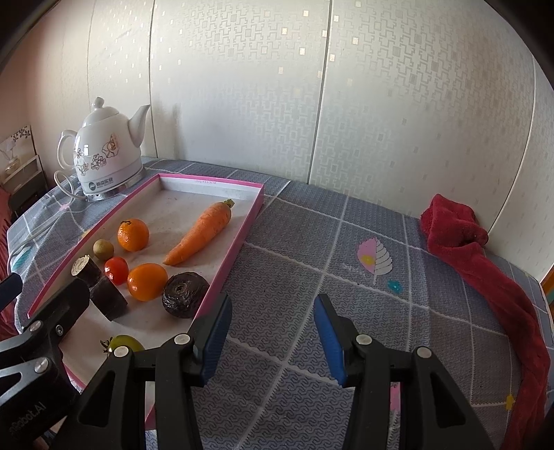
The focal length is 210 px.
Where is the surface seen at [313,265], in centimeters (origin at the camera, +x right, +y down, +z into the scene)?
(4.3, 2.5, 22.3)

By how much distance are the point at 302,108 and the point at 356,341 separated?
1.095ft

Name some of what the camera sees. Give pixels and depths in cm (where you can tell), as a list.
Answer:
- shallow pink-rimmed tray (256, 204): 26.1 cm
- carrot (201, 234): 21.7 cm
- dark wrinkled round fruit (185, 294): 15.8 cm
- red cloth (485, 260)
- white flowered kettle (107, 156): 26.8 cm

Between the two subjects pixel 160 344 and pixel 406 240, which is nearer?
pixel 160 344

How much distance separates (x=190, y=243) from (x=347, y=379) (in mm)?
191

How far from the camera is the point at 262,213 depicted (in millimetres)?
285

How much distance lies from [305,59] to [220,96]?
0.169 metres

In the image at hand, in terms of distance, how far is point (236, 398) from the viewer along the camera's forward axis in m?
0.122

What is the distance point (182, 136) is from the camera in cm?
39.9

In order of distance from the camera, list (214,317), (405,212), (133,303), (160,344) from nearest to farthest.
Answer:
(214,317) → (160,344) → (133,303) → (405,212)

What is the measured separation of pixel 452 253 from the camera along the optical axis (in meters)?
0.207

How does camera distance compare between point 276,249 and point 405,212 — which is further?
point 405,212

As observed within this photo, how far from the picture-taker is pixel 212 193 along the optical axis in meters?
0.308

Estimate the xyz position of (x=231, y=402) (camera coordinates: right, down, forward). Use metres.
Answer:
(-0.029, 0.115, 0.118)

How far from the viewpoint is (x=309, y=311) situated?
0.597ft

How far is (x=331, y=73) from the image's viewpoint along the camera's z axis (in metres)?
0.237

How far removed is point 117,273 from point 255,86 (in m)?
0.340

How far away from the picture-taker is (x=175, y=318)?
16.4 cm
